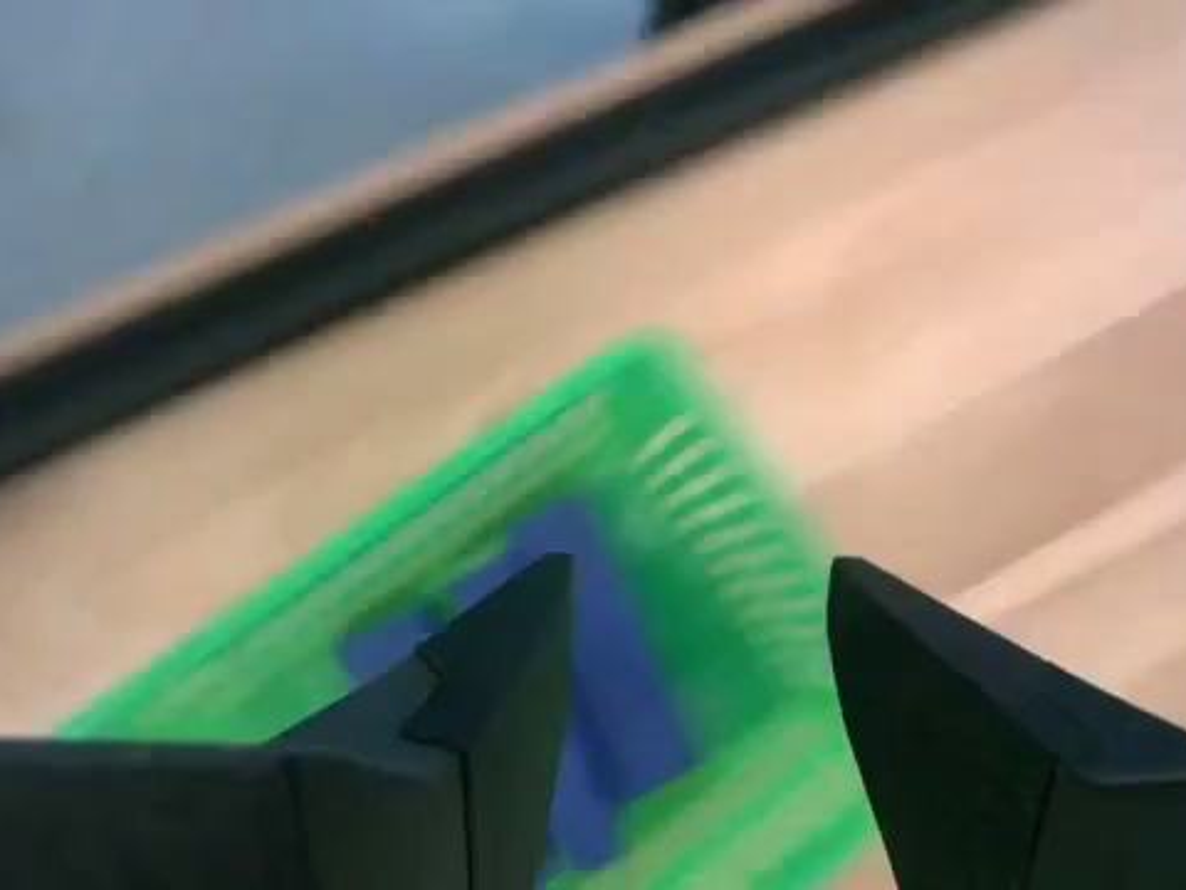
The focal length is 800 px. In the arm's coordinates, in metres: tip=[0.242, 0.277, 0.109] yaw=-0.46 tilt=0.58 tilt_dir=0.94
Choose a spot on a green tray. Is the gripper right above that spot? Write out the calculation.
Green tray: pixel (621, 441)
Where the gripper would land: (640, 608)
Gap right in the image ≈ -0.004 m
Gap up in the image ≈ 0.040 m
Image right, in the arm's axes = (cos(yaw), sin(yaw)) = (cos(-0.46), sin(-0.46)) = (0.896, -0.444)
Image up, in the arm's axes = (-sin(yaw), cos(yaw)) = (0.444, 0.896)
Move = gap right · image right + gap up · image up = -0.004 · (0.896, -0.444) + 0.040 · (0.444, 0.896) = (0.014, 0.038) m
Target = tip + move = (0.242, 0.277) + (0.014, 0.038) = (0.256, 0.315) m
Distance to move = √(0.014² + 0.038²) = 0.040 m
Lined up (within 0.02 m)? 0.040 ≥ 0.02, so no
